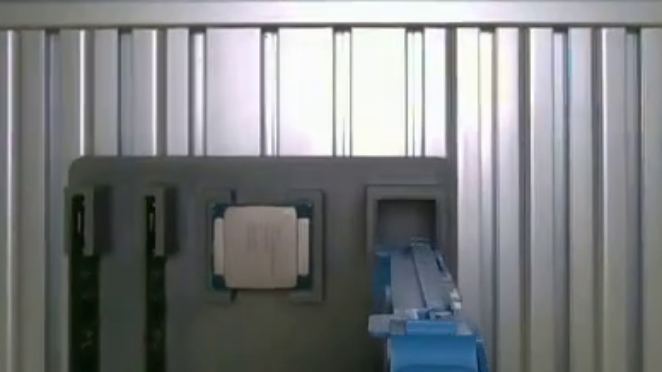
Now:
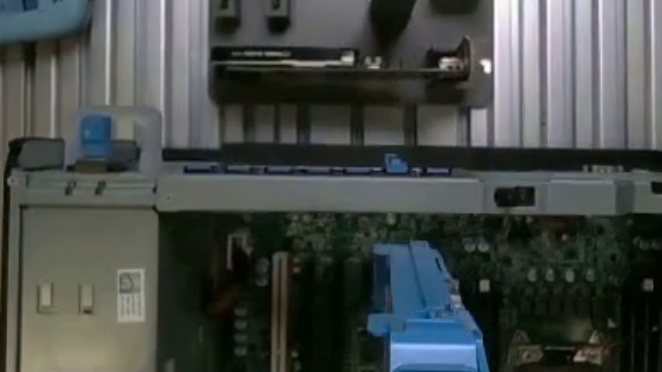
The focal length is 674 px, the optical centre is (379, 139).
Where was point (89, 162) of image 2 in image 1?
out of view
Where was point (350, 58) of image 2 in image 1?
out of view
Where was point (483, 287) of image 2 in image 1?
out of view
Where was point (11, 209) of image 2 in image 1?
out of view
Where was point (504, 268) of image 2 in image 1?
out of view
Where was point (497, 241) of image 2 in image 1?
out of view
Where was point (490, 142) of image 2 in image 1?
out of view
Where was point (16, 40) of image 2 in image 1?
out of view
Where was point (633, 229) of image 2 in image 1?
out of view
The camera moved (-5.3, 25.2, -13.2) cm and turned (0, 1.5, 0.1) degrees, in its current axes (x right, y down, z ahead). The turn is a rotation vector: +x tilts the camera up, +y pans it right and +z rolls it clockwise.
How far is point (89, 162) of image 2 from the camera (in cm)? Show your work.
In image 1: out of view, so can't triangulate
Depth by eye: about 32.6 cm
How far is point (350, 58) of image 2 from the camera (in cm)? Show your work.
In image 1: out of view, so can't triangulate
Depth by eye: about 41.6 cm
